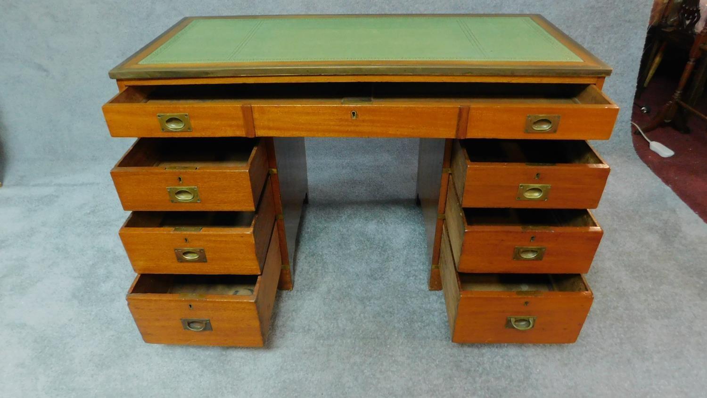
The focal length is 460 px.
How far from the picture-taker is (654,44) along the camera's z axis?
232 cm

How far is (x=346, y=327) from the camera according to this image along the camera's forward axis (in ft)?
3.83

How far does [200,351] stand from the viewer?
3.65ft

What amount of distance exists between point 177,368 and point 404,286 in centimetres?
62

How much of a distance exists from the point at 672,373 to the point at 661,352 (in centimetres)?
6

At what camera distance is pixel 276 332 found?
45.4 inches

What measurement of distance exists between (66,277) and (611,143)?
2.03 meters

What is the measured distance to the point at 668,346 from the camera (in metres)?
1.10

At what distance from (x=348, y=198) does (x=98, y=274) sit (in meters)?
0.83

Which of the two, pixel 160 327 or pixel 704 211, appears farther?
pixel 704 211

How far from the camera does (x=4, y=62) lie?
65.4 inches

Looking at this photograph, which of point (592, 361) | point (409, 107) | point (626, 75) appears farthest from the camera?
point (626, 75)

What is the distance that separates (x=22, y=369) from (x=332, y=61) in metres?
1.01

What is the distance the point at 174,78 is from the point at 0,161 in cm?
138

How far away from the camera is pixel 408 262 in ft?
4.50

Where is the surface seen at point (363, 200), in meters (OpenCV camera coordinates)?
(0.04, 0.01, 1.66)

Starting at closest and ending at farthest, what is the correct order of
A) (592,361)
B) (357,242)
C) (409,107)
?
(409,107) < (592,361) < (357,242)

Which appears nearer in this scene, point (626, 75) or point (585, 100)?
point (585, 100)

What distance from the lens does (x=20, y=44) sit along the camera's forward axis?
5.34 ft

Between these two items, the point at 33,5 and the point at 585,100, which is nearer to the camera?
the point at 585,100

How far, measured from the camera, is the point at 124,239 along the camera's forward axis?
953 millimetres

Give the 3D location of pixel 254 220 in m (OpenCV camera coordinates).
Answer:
(-0.21, 0.05, 0.97)

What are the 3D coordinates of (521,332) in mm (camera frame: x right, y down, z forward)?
(381, 302, 1034)
